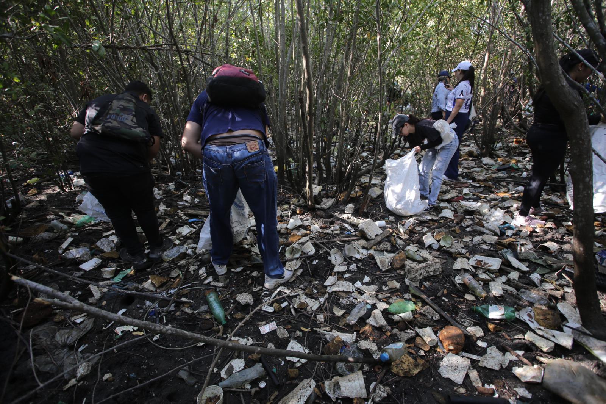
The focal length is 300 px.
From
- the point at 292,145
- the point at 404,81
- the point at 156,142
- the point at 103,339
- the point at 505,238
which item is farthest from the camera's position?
the point at 404,81

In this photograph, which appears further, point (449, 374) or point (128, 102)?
point (128, 102)

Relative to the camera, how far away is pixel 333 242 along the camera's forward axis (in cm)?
303

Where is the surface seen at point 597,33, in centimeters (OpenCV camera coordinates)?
(135, -77, 136)

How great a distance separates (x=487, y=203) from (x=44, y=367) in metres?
4.60

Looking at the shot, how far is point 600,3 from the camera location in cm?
146

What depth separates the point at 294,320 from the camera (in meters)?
2.16

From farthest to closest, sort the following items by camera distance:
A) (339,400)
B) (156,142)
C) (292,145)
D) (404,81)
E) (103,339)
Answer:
(404,81), (292,145), (156,142), (103,339), (339,400)

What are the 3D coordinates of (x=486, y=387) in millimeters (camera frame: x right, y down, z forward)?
(1022, 1037, 1658)

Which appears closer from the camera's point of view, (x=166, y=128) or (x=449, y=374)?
(x=449, y=374)

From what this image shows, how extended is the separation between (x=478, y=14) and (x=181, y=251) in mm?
6758

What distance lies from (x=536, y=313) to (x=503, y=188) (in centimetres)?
278

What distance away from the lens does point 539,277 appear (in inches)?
96.7

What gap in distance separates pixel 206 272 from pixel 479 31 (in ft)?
17.5

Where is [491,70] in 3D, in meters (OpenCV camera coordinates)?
(3.67, -2.56, 5.79)

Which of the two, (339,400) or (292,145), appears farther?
(292,145)

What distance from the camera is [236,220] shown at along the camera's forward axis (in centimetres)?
283

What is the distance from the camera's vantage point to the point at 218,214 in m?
2.31

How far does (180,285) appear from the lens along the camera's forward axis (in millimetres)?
2494

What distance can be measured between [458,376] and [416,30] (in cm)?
441

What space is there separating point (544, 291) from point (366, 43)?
2.90m

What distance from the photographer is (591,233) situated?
5.25 feet

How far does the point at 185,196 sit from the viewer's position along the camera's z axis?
415cm
